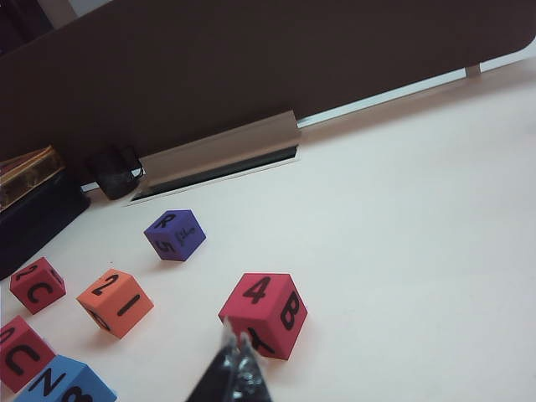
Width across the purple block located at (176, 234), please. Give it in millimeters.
about 70 millimeters
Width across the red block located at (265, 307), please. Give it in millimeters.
about 67 millimeters
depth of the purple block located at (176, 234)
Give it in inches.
about 19.9 inches
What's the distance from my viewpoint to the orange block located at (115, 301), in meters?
about 0.421 meters
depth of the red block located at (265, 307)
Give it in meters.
about 0.309 meters
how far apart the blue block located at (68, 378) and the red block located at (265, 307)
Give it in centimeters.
about 18.1 centimeters
